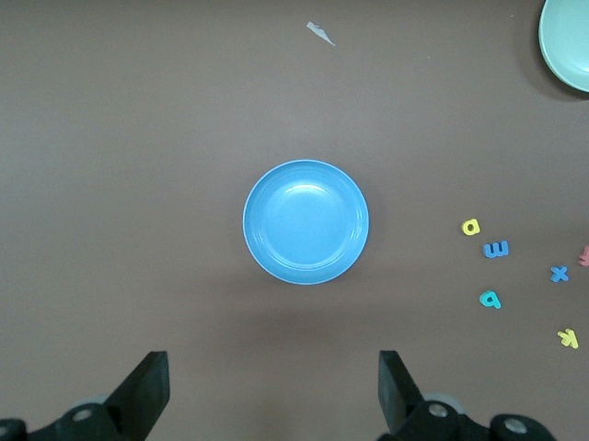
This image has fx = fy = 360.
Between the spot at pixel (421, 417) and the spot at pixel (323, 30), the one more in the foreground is the spot at pixel (421, 417).
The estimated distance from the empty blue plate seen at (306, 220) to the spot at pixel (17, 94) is 51.6 centimeters.
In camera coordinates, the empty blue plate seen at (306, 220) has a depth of 57.8 centimeters.
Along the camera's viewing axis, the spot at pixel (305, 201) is 57.5 centimeters out.
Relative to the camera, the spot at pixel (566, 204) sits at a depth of 56.8 centimeters.
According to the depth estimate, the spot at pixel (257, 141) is 57.4 centimeters from the camera.
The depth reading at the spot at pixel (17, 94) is 57.8 centimeters.
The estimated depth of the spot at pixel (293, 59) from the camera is 56.0 centimeters.
